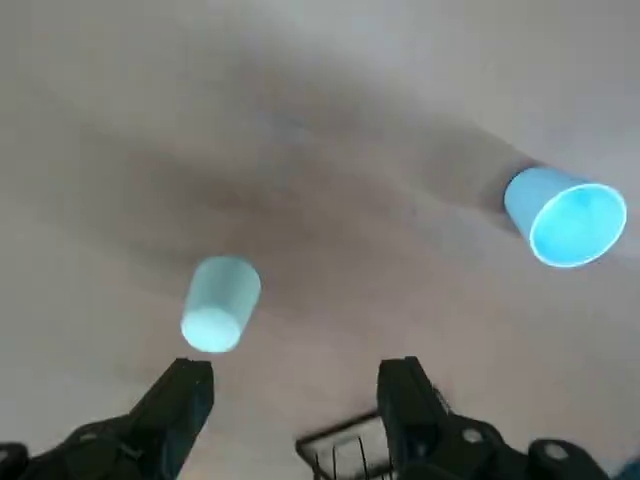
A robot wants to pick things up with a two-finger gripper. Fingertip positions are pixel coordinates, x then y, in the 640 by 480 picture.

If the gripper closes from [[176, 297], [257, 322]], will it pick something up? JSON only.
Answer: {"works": true}

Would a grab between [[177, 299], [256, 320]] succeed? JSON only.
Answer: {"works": true}

